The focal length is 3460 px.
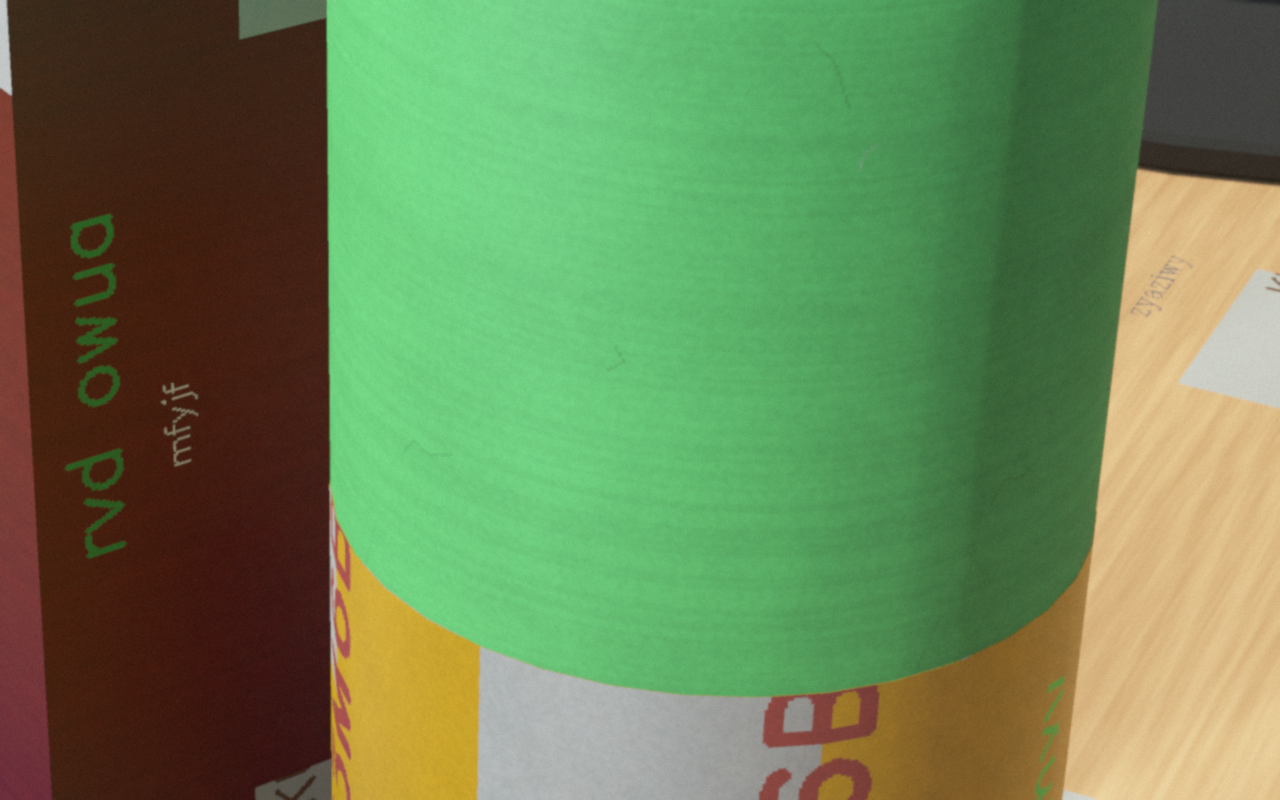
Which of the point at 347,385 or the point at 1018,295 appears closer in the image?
the point at 1018,295

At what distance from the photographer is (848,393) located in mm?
344

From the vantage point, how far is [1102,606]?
66.7 cm

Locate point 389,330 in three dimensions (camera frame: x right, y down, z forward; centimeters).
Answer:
(-2.6, -0.7, 36.0)

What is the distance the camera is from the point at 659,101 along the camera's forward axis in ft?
1.077

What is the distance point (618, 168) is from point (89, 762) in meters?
0.165

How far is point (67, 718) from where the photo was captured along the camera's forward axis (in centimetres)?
45.7

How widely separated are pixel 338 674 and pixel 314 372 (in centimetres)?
7.0

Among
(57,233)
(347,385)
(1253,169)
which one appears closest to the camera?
(347,385)

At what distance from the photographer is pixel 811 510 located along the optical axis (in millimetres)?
350

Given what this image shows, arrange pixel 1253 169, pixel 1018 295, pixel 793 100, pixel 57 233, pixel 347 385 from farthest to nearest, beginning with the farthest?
pixel 1253 169
pixel 57 233
pixel 347 385
pixel 1018 295
pixel 793 100

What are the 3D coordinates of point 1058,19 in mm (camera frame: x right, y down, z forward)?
(41, -37, 335)

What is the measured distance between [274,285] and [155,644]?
0.052 meters

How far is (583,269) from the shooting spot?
33.9cm

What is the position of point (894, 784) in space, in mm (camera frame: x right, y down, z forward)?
(27, 41, 372)

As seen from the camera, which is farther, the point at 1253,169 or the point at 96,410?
the point at 1253,169

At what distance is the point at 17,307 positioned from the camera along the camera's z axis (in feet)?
1.399

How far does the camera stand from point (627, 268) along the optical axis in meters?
0.337

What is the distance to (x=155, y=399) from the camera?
444mm

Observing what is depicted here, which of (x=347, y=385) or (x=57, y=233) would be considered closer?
(x=347, y=385)

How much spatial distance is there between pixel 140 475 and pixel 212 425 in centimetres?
1.2
